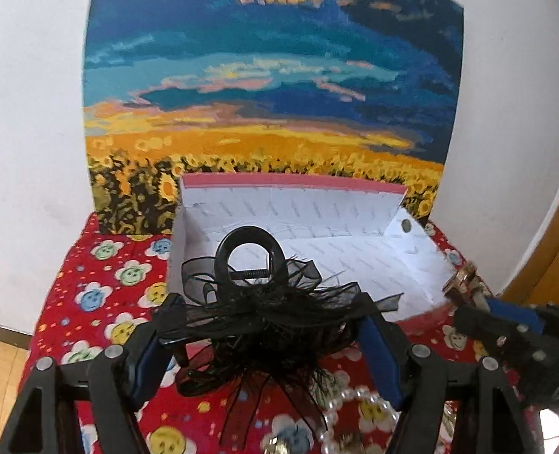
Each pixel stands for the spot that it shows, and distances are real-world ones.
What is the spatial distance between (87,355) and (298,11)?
1.274 ft

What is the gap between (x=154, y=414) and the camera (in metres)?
0.137

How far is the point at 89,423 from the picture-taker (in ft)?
0.367

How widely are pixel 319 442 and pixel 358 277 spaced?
183 mm

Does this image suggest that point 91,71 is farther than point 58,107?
No

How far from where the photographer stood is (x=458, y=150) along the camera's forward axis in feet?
1.264

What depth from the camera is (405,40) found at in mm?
240

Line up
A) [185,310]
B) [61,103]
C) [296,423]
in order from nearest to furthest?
[185,310]
[296,423]
[61,103]

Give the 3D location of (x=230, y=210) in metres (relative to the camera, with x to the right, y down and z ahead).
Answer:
(-0.053, -0.018, 0.285)

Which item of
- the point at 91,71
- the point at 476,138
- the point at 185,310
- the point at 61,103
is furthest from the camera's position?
the point at 476,138

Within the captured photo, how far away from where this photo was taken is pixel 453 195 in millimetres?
439

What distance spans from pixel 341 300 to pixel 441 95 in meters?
0.347

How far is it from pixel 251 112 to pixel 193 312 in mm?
228

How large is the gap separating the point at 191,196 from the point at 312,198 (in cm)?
13.4

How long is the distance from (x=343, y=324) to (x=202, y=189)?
207 millimetres

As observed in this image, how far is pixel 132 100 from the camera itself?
0.222 m

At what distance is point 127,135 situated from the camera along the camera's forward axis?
0.239 metres

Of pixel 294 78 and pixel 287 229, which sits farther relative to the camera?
pixel 287 229

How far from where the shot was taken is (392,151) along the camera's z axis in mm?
314

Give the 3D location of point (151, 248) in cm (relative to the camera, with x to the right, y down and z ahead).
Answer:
(-14.9, 2.5, 28.1)

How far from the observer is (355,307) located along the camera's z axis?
100 mm

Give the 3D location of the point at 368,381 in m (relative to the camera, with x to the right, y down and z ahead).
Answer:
(0.077, 0.129, 0.185)
